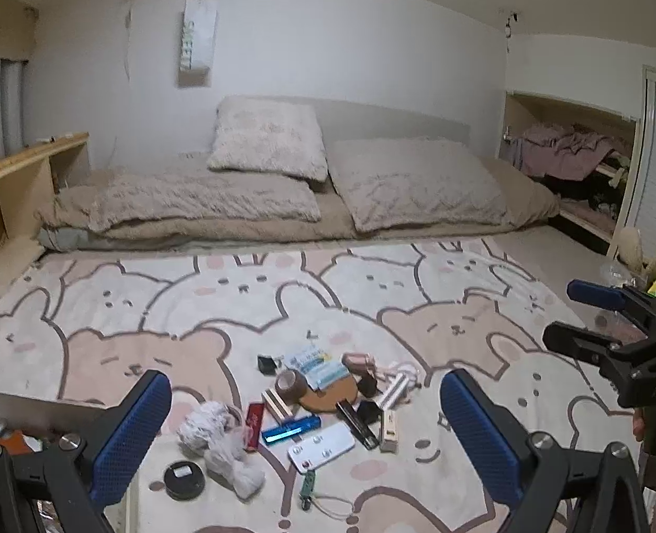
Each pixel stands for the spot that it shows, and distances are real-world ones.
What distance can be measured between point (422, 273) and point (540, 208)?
2.712 ft

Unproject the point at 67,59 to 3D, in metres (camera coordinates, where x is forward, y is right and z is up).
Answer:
(0.745, -0.991, 0.841)

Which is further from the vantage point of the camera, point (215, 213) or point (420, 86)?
point (420, 86)

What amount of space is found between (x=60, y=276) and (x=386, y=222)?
0.940m

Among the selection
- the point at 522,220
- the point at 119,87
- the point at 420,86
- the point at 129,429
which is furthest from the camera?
the point at 420,86

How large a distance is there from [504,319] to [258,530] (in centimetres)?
64.9

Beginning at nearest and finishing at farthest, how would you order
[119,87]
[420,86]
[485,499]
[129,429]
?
[129,429]
[485,499]
[119,87]
[420,86]

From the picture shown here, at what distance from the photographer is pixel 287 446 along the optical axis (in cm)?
36.5

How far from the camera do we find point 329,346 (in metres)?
0.547

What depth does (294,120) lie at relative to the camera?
1.029m

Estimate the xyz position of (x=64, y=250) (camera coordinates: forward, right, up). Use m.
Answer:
(0.683, -0.737, 0.055)

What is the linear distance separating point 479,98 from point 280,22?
1027mm

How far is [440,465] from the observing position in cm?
34.3

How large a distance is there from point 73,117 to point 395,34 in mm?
1371

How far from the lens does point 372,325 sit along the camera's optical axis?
2.007 feet

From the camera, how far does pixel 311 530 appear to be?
0.261 meters

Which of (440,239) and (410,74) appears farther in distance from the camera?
(410,74)

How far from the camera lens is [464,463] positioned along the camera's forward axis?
0.342 m

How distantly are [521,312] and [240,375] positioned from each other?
0.647 m

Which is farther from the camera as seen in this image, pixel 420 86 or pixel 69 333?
pixel 420 86

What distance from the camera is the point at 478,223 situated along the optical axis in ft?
3.599

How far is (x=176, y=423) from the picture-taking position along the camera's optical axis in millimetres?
371

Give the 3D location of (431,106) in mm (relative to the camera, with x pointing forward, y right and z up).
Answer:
(1318, 491, 745)
